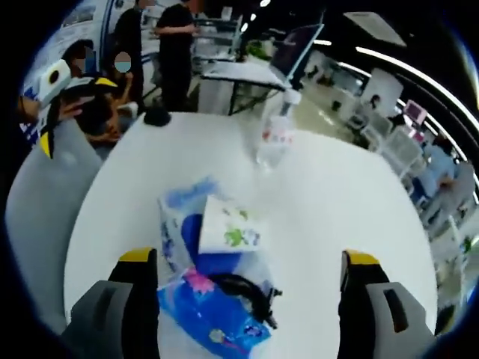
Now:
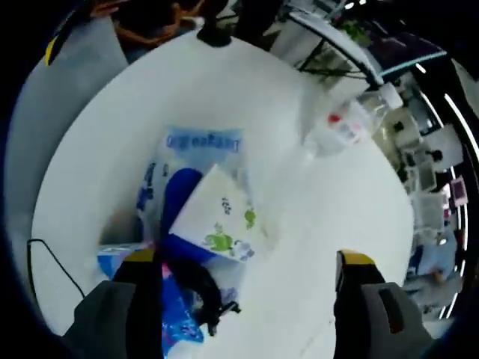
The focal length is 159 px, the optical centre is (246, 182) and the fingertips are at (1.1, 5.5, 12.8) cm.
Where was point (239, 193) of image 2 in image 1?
[229, 202]
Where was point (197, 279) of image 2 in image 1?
[236, 284]
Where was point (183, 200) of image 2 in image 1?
[198, 230]
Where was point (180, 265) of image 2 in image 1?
[218, 277]
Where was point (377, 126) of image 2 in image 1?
[295, 122]
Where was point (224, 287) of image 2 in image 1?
[260, 282]
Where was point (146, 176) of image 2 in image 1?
[162, 232]
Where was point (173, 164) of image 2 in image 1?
[178, 217]
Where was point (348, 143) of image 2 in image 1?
[284, 145]
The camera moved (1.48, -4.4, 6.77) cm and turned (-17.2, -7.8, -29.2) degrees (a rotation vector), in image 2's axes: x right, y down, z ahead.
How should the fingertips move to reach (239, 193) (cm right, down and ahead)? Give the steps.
Match in image 1: (229, 202)
Lens distortion: small
Corrected for the turn = (229, 202) rotated by (17.2, 7.8, 29.2) degrees = (254, 150)
Shift in y = 150 - 193 = -43 px
Pixels from centre = 150 - 182 = -32 px
Depth = (focal length * move down - pixels from centre * move ahead) / shift = (159 * (-4.4) - (-32) * 6.77) / (-43) = (-699.6 - (-216.64)) / (-43) = -482.96 / (-43) = 11.2 cm
Right of the camera = (x - centre x) * depth / focal length = (239 - 246) * 11.2 / 159 = -0.5 cm
Down from the camera = (y - centre y) * depth / focal length = (193 - 182) * 11.2 / 159 = 0.8 cm
From the fingertips = (right, down, depth) - fingertips = (-0.5, 0.8, 11.2) - (1.1, 5.5, 12.8) = (-1.6, -4.7, -1.6) cm
If I closed now, would that point be between the fingertips? no
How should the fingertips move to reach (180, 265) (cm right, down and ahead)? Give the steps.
Match in image 1: (218, 277)
Lens distortion: noticeable, but triangulation still works here
Corrected for the turn = (218, 277) rotated by (17.2, 7.8, 29.2) degrees = (215, 204)
Shift in y = 204 - 265 = -61 px
Pixels from centre = 204 - 182 = 22 px
Depth = (focal length * move down - pixels from centre * move ahead) / shift = (159 * (-4.4) - 22 * 6.77) / (-61) = (-699.6 - 148.94) / (-61) = -848.54 / (-61) = 13.9 cm
Right of the camera: about -6.9 cm
Down from the camera: about 8.7 cm
From the fingertips = (right, down, depth) - fingertips = (-6.9, 8.7, 13.9) - (1.1, 5.5, 12.8) = (-8.0, 3.2, 1.1) cm
If I closed now, would that point be between the fingertips? no
